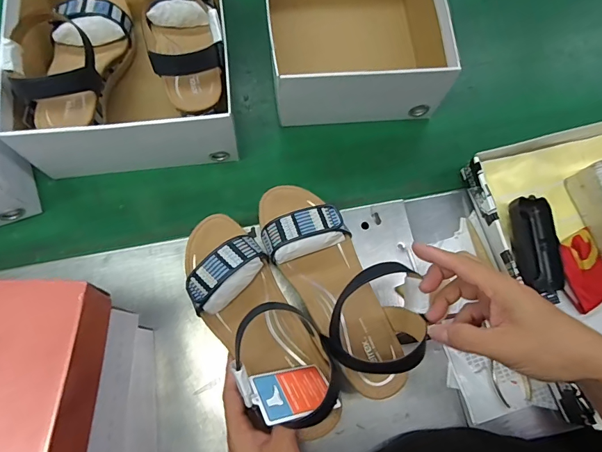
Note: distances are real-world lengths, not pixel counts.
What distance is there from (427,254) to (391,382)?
0.400 feet

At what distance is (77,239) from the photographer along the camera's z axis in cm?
48.0

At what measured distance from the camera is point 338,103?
534 mm

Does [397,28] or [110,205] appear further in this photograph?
[397,28]

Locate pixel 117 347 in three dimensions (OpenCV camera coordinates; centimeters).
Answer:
(-13.9, 9.2, 30.2)

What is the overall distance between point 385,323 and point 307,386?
0.101 meters

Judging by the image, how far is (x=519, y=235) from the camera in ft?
1.584

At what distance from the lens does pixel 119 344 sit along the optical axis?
0.305m

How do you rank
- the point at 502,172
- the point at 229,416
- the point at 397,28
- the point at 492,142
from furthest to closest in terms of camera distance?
1. the point at 397,28
2. the point at 492,142
3. the point at 502,172
4. the point at 229,416

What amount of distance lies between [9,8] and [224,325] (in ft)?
1.447

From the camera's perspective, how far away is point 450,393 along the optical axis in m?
0.440

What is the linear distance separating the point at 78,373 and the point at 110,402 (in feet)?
0.211

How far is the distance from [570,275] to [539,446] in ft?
0.642

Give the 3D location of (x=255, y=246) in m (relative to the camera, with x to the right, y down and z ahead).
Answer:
(-0.048, 0.022, 0.418)

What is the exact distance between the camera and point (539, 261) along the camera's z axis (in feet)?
1.571

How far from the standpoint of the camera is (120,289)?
46.0 cm

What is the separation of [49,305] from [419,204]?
0.408 meters

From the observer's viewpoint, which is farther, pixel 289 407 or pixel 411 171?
pixel 411 171

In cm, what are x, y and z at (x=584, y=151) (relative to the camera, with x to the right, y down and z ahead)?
(37.2, -9.7, 52.0)

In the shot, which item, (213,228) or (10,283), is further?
(213,228)

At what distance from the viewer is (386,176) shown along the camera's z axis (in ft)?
1.719

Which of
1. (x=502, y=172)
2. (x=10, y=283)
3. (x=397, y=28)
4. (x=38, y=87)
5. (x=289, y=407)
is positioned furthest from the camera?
(x=397, y=28)

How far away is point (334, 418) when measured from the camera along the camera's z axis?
351mm
